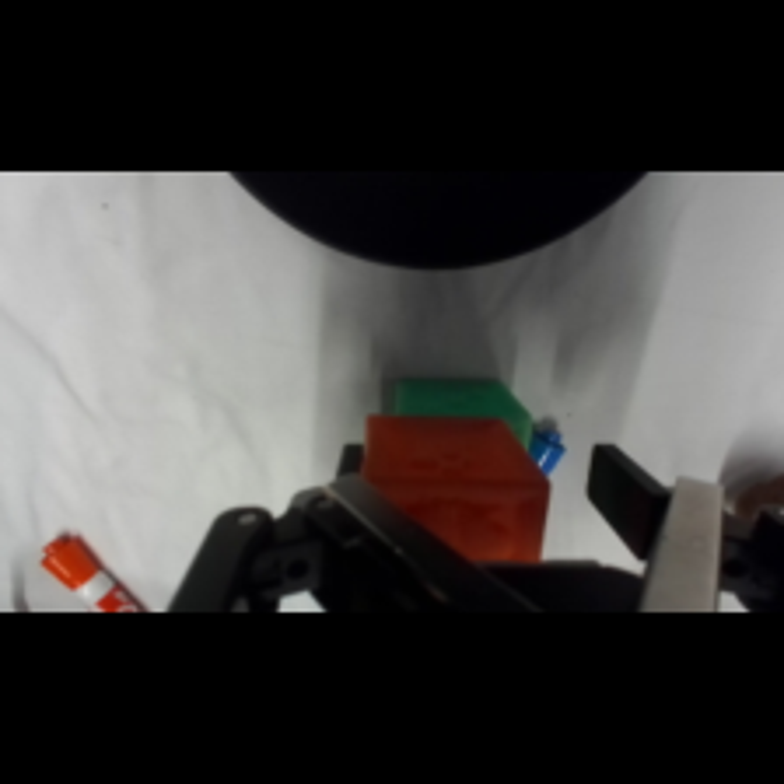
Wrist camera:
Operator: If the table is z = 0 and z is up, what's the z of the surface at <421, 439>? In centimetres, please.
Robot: 7.3 cm
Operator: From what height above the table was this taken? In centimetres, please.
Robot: 20.5 cm
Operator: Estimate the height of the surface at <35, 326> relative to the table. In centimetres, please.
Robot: 0.0 cm
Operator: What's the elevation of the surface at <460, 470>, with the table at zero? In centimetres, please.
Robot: 9.2 cm
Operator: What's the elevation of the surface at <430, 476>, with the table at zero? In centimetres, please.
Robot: 9.5 cm
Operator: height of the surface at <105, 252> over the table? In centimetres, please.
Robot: 0.0 cm
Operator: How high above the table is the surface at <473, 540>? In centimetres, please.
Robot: 10.2 cm
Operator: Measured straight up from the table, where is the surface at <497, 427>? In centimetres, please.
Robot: 6.5 cm
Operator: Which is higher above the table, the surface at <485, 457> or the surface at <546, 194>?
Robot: The surface at <485, 457>
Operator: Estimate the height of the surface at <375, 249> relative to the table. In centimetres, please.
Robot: 6.2 cm
